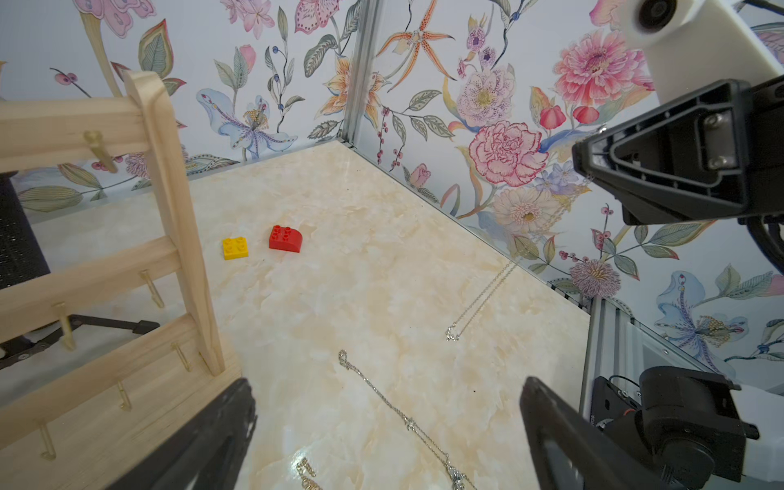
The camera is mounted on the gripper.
<question>In the camera on the hand, the pale wooden jewelry display stand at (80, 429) is how much up or down from the gripper center line? (Unit: inches) Roughly is fine.</question>
<answer>Down 6 inches.</answer>
<question>Quick one: lateral offset from the jaws to the pale wooden jewelry display stand? (Unit: inches) Roughly is fine.</question>
<answer>Left 11 inches.</answer>
<question>Distance the end effector must still advance to come level with the yellow brick? (Unit: inches) Roughly is fine.</question>
<answer>About 12 inches.</answer>
